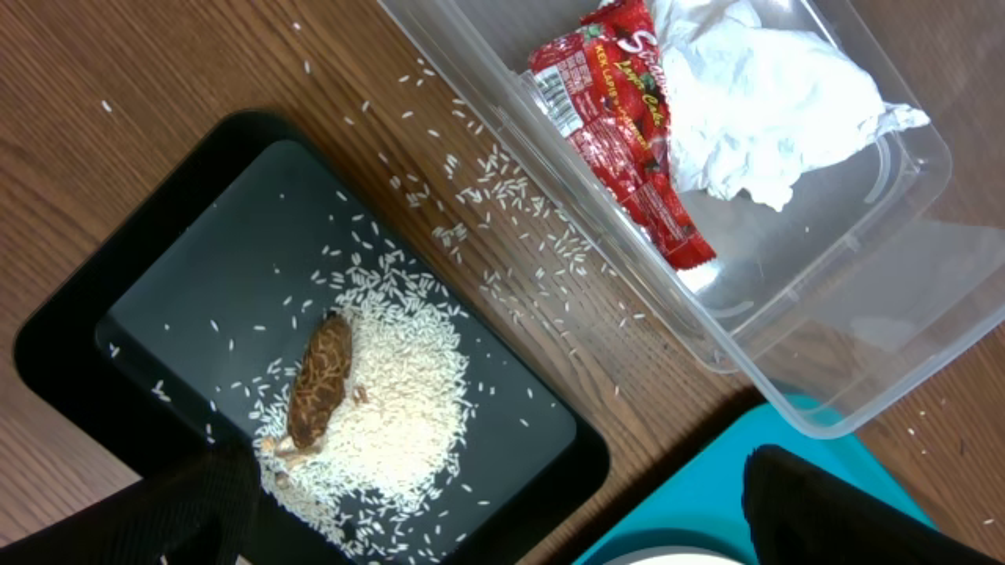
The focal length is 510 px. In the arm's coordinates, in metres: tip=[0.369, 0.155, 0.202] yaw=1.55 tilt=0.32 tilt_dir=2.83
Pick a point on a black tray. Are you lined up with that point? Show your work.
Black tray: pixel (211, 253)
Where the gripper would land: (471, 289)
Error right in the image ≈ -0.143 m
Error up in the image ≈ 0.022 m
Image right, in the arm's axes = (cos(yaw), sin(yaw)) = (cos(1.55), sin(1.55)) = (0.021, 1.000)
Image up, in the arm's axes = (-sin(yaw), cos(yaw)) = (-1.000, 0.021)
Move = error right × image right + error up × image up = -0.143 × (0.021, 1.000) + 0.022 × (-1.000, 0.021) = (-0.025, -0.143) m
Goal = tip + move = (0.369, 0.155) + (-0.025, -0.143) = (0.344, 0.012) m
Length of the move = √((-0.025)² + (-0.143)²) = 0.145 m
Lined up (within 0.02 m)? 0.145 ≥ 0.02, so no
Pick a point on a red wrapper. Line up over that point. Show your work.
Red wrapper: pixel (599, 72)
Where the gripper would land: (471, 289)
Error right in the image ≈ 0.061 m
Error up in the image ≈ 0.112 m
Image right, in the arm's axes = (cos(yaw), sin(yaw)) = (cos(1.55), sin(1.55)) = (0.021, 1.000)
Image up, in the arm's axes = (-sin(yaw), cos(yaw)) = (-1.000, 0.021)
Move = error right × image right + error up × image up = 0.061 × (0.021, 1.000) + 0.112 × (-1.000, 0.021) = (-0.111, 0.063) m
Goal = tip + move = (0.369, 0.155) + (-0.111, 0.063) = (0.258, 0.218) m
Length of the move = √((-0.111)² + 0.063²) = 0.128 m
Already lined up (within 0.02 m)? 0.128 ≥ 0.02, so no
